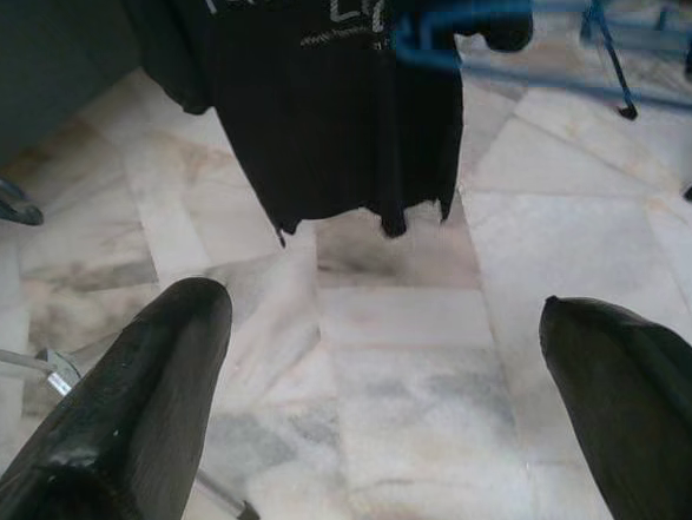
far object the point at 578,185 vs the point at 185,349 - the point at 578,185
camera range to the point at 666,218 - 0.893 metres
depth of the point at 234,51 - 0.536 metres
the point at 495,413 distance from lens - 0.794 metres
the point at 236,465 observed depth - 0.850 metres
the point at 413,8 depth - 0.472 metres
